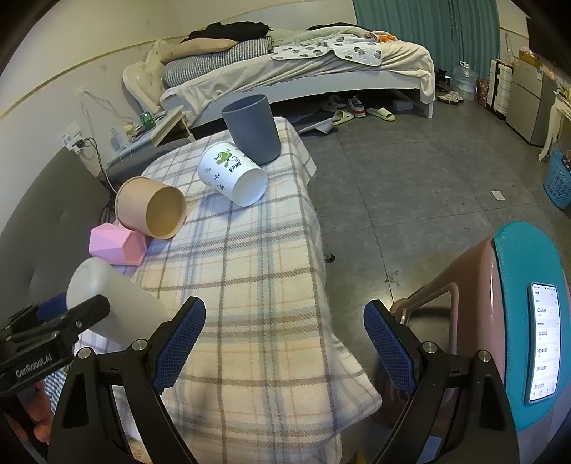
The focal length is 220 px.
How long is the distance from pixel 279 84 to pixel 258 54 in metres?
0.315

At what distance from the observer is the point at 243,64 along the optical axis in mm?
1072

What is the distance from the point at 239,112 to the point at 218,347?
0.280m

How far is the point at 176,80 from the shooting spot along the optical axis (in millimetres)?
1173

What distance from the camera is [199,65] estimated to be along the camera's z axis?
44.52 inches

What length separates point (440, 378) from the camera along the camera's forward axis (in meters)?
0.049

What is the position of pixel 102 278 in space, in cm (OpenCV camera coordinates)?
(-15.5, 3.3, 13.7)

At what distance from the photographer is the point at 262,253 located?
0.754ft

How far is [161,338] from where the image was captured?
70 millimetres

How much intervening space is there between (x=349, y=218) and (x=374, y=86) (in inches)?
40.20

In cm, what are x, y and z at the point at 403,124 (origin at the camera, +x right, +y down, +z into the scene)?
(83.2, -81.6, 124.0)

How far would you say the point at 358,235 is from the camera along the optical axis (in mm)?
818

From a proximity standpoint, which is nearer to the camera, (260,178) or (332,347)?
(332,347)

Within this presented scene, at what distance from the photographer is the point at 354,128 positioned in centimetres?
129.7

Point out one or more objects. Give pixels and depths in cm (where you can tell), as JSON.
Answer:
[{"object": "lit phone", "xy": [544, 342]}, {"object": "beige cup", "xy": [111, 299], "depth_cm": 13.9}, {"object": "blanket", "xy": [257, 321], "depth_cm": 18.6}]

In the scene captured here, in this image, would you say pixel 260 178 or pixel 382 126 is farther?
pixel 382 126

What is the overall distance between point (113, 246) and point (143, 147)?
0.969 metres
